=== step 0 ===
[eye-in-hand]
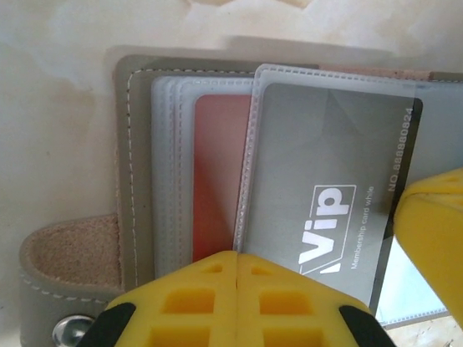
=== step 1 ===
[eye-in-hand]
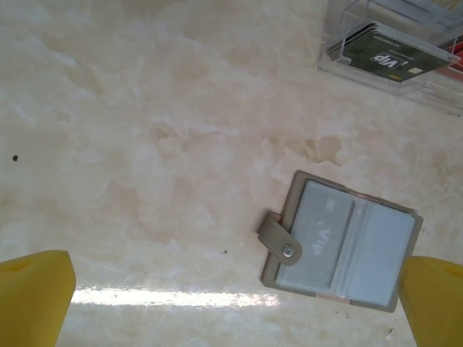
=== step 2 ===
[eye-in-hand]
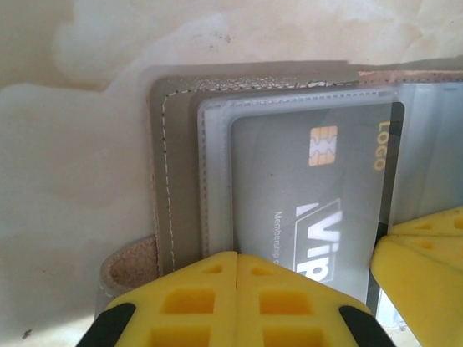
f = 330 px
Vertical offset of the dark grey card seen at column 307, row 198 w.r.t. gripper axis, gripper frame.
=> up 18 mm
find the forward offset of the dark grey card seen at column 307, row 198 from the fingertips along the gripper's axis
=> 9 mm
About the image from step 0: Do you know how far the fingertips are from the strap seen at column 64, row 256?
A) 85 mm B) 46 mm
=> B
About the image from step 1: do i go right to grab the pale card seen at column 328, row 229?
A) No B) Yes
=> B
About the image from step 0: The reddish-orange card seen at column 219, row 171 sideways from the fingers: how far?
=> left 5 mm
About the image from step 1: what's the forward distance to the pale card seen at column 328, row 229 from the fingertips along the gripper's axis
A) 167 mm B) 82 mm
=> A
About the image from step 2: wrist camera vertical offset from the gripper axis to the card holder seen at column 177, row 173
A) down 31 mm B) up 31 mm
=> B
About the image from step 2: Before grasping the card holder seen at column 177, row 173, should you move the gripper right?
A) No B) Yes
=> A
